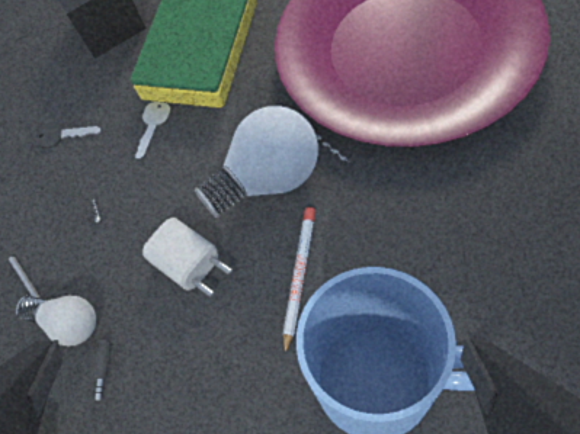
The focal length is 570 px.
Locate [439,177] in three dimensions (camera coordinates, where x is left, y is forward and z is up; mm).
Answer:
(-103, 398, 27)

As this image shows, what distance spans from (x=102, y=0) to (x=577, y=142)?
370mm

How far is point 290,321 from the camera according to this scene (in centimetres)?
35.9

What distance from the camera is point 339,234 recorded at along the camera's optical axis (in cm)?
38.9

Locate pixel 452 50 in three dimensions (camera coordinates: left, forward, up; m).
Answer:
(-0.122, 0.439, 0.125)

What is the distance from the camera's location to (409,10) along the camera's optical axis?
461 millimetres

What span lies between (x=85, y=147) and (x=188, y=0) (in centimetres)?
14.7

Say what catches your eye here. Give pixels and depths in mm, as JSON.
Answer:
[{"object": "pencil", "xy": [298, 276], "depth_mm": 372}, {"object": "mug", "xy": [378, 351], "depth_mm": 346}, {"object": "plug", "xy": [183, 254], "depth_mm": 369}, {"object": "bulb", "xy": [262, 158], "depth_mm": 363}]

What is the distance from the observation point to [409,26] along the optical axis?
454 millimetres

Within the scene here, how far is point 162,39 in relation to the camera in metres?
0.46

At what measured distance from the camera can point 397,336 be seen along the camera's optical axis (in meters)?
0.35

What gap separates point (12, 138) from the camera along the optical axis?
46.5 centimetres

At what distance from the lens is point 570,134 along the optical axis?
1.311ft
